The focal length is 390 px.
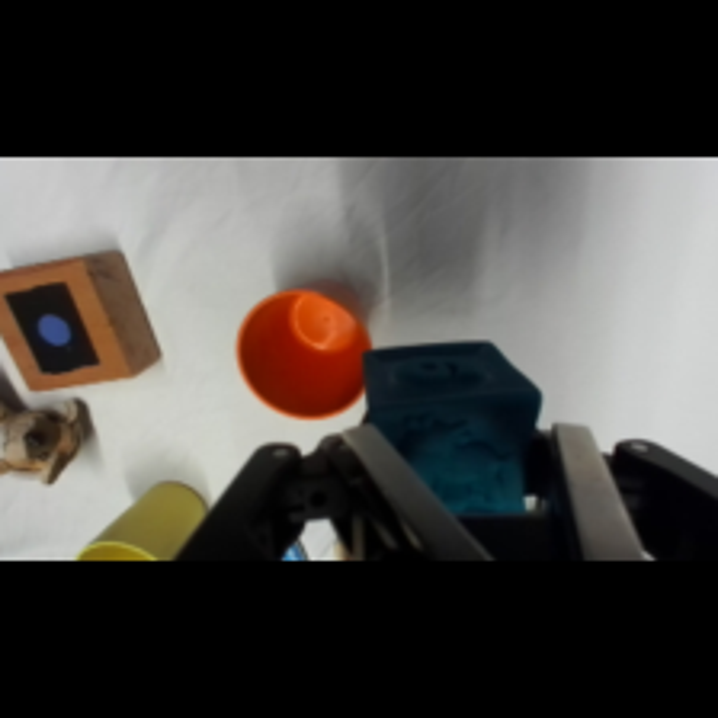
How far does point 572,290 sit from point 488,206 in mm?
81

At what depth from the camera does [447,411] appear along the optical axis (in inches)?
4.75

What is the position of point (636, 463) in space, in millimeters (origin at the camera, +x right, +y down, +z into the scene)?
(74, 27, 104)

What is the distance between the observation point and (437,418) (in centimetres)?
12.1

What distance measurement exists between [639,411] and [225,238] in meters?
0.327

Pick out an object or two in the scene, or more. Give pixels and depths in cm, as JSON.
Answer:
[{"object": "blue cube", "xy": [453, 421], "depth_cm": 12.2}, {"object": "orange cup", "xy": [306, 354], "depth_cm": 28.1}, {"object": "wooden block", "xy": [75, 318], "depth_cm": 25.9}]

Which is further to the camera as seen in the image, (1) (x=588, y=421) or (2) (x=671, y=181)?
(1) (x=588, y=421)

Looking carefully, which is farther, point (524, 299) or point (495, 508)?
point (524, 299)

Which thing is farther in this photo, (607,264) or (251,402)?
(251,402)

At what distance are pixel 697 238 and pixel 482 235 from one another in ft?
0.443

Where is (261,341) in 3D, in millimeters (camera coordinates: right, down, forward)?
(-61, -14, 238)

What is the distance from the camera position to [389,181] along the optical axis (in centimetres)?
24.9

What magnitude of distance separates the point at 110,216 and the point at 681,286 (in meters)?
0.391

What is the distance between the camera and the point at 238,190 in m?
0.257

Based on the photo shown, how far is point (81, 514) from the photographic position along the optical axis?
0.372 m

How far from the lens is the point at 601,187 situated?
0.241 m

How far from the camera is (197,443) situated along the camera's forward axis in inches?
13.09

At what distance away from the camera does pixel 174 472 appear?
346 mm
